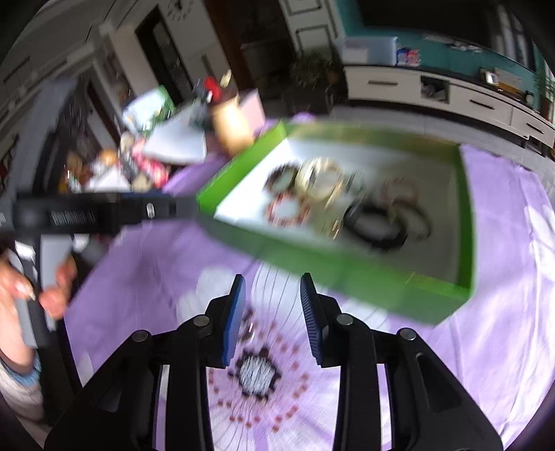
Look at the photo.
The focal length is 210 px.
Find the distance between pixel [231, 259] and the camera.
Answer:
Roughly 25.6 centimetres.
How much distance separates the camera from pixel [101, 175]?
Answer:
Roughly 37.3 centimetres.
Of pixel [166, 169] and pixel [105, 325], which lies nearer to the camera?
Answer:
Pixel [105, 325].
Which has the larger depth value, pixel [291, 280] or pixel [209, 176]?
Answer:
Pixel [209, 176].
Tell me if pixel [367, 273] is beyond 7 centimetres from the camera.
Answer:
Yes.
